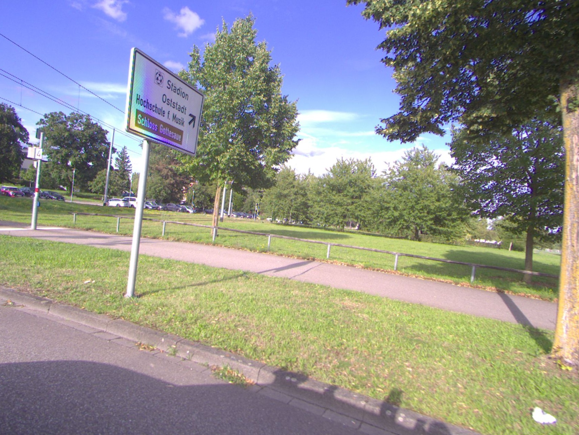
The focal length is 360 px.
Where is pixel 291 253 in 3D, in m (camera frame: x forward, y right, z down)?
(12.74, 0.06, 1.24)

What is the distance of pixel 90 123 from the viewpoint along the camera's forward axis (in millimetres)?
70029

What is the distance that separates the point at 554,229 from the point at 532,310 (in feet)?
11.0

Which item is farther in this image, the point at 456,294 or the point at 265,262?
the point at 265,262

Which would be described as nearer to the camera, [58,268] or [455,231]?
[58,268]

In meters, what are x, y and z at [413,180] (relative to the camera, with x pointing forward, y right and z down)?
(35.55, 12.24, -3.49)

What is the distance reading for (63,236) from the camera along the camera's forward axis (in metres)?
12.1

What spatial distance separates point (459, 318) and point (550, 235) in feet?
21.7

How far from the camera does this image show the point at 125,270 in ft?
23.8

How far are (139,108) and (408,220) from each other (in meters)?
34.3

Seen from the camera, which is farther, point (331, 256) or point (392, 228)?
point (392, 228)

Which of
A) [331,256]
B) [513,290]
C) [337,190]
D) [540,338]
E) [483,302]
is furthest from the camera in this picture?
[337,190]

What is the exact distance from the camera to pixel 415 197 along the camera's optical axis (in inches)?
1427

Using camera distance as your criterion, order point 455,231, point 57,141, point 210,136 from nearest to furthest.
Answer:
point 210,136 < point 455,231 < point 57,141

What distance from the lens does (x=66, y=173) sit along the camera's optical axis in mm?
67478

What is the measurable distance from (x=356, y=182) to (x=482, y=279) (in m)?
32.6

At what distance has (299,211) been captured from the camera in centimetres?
4971

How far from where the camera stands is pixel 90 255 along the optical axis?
26.6ft

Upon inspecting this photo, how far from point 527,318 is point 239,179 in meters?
12.6

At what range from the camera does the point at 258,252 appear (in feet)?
42.4

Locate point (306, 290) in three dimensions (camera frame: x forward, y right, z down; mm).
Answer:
(7468, 353, 1467)

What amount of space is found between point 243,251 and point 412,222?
26.9 m

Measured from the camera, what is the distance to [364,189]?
4270 cm
